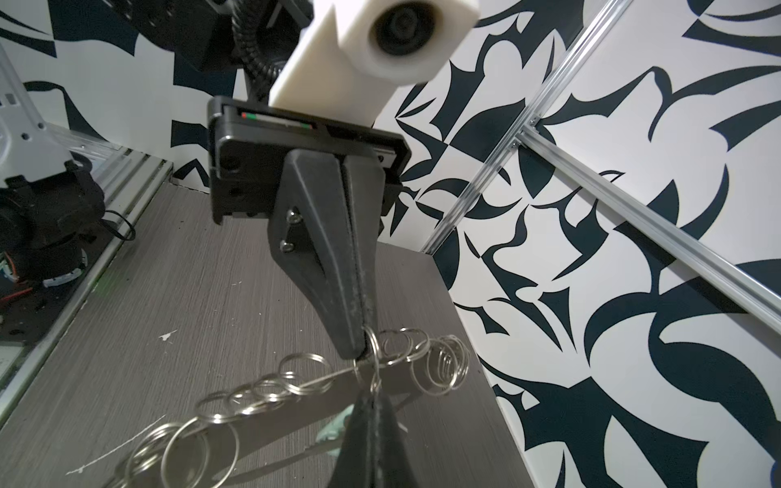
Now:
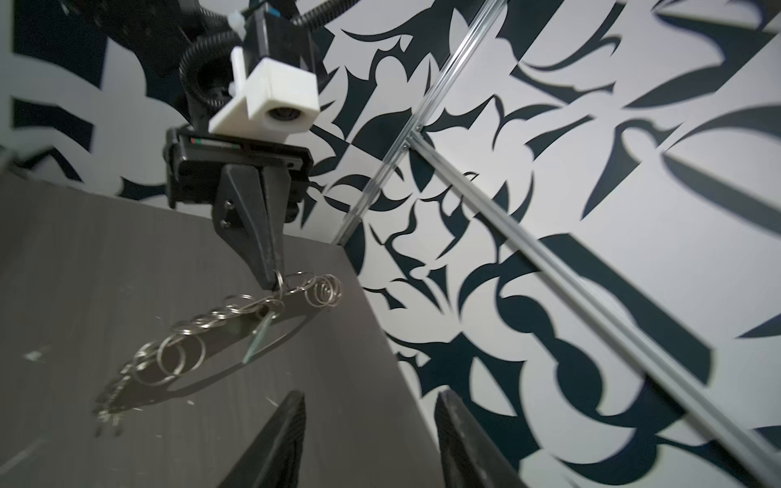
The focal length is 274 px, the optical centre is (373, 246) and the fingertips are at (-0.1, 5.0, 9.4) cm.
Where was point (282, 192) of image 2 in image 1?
[373, 196]
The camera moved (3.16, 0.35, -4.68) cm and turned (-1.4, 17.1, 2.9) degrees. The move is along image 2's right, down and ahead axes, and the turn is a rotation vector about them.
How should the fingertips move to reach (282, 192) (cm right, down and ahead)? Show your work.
In image 1: (373, 196)
Lens distortion: small
Without the rotation = (373, 196) rotated by (1.4, -17.1, -2.9) degrees = (286, 189)
Disparity in x = 286 − 282 = 4 px, too small to triangulate
Estimated depth ≈ 20.2 cm
Right of the camera ≈ -6.7 cm
Down from the camera ≈ -3.7 cm
Offset = (right, down, depth) − fingertips = (-6.7, -3.7, 20.2) − (-0.1, 5.0, 9.4) = (-6.6, -8.7, 10.8) cm
Between the fingers? no
